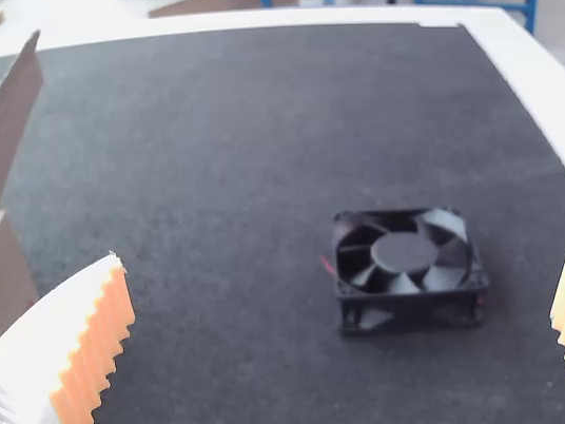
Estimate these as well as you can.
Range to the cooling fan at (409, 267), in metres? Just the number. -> 0.36
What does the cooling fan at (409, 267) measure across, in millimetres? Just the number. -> 92
